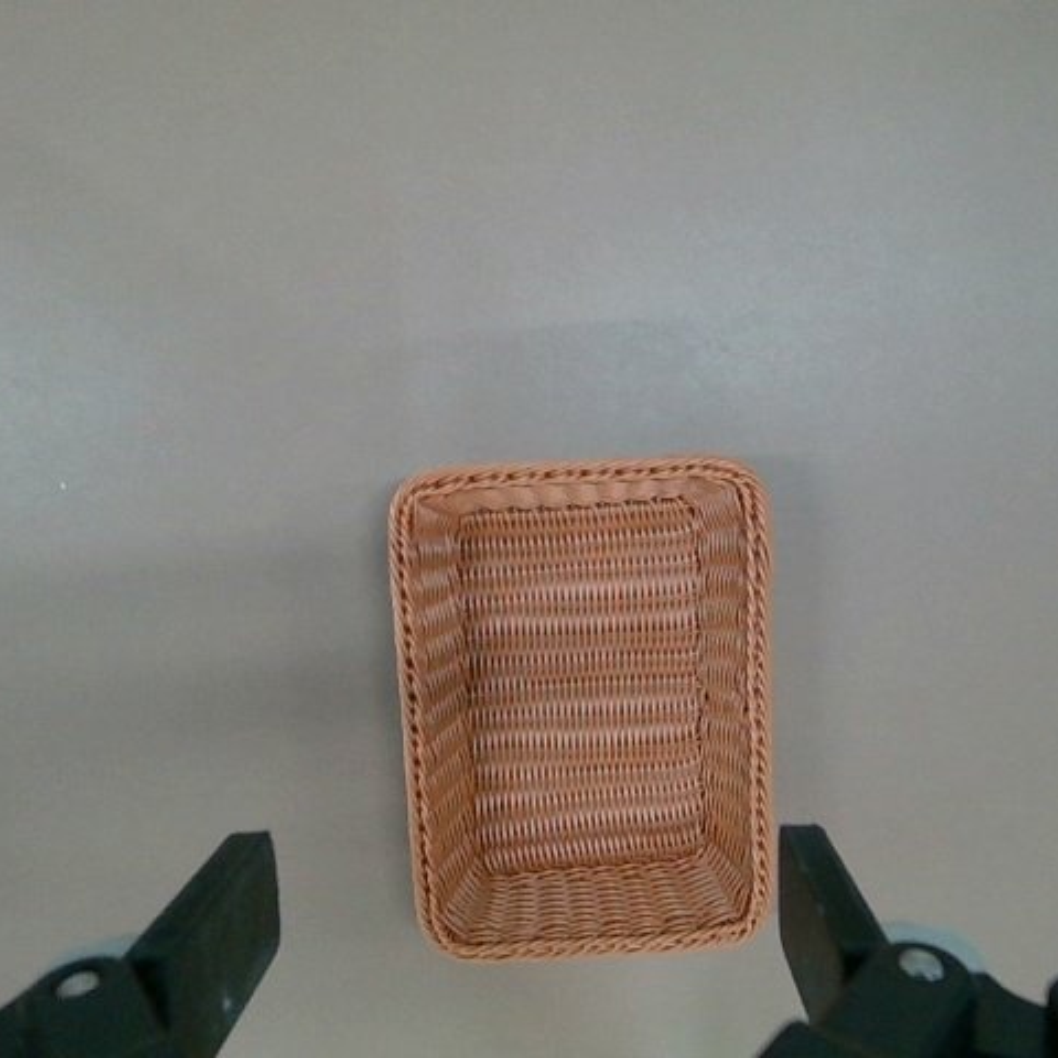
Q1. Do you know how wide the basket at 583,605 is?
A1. 240 mm

